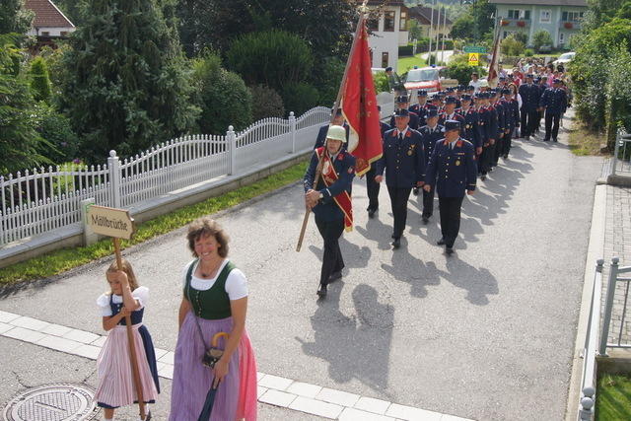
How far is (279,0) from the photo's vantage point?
2078 cm

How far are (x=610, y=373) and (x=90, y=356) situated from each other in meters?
4.78

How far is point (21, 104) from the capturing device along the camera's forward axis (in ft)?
32.0

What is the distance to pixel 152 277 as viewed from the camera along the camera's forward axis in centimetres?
847

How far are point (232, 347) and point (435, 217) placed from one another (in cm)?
751

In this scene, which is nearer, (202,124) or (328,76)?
(202,124)

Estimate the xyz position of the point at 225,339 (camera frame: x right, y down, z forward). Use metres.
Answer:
(-0.61, 0.87, 4.54)

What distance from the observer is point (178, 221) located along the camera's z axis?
35.0 feet

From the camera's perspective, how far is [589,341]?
550cm

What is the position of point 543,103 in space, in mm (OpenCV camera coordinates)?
(6462, -3043, 19062)

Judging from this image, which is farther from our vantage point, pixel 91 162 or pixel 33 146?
pixel 91 162

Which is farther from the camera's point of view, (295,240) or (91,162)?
(91,162)

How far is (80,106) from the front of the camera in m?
12.8

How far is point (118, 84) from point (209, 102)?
10.1ft

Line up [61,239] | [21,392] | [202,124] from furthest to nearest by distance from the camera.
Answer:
[202,124], [61,239], [21,392]

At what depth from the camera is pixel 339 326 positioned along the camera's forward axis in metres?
7.07

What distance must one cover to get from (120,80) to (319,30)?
10.1 meters

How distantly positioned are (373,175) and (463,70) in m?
26.6

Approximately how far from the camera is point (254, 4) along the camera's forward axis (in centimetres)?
2088

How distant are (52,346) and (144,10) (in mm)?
8175

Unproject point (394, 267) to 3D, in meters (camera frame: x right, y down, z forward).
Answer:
(1.05, 0.76, 8.90)

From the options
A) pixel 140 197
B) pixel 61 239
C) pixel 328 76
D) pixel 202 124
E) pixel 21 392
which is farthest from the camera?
pixel 328 76

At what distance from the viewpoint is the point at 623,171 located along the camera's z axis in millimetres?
13570
